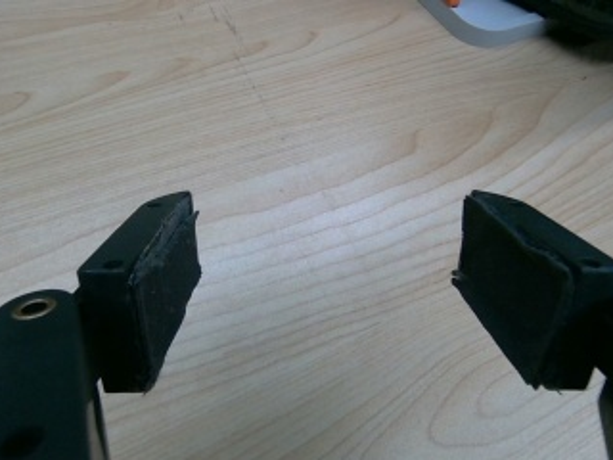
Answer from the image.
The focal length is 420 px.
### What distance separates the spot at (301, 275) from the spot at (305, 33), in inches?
6.5

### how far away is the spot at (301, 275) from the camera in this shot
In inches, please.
6.9

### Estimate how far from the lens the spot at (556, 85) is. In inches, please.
10.1

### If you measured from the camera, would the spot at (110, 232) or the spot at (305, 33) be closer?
spot at (110, 232)

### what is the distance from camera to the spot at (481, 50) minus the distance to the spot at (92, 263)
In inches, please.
7.7

